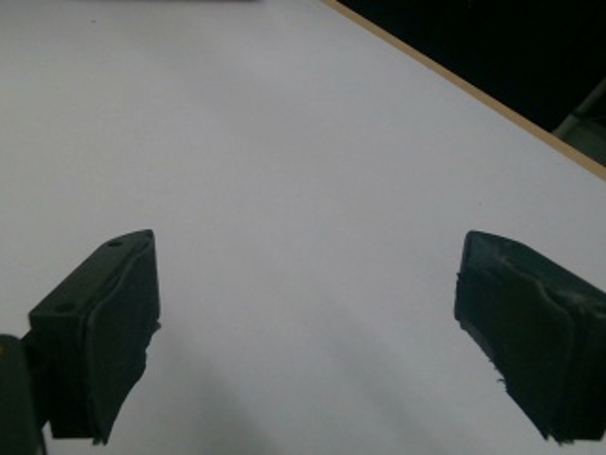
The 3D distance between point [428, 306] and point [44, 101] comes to 0.223 m.
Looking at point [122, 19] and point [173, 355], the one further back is point [122, 19].
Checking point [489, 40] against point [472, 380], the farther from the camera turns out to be point [489, 40].
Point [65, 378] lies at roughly 0.060 m from the camera.
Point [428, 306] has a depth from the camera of 0.199 m.
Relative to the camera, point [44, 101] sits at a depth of 0.209 m.
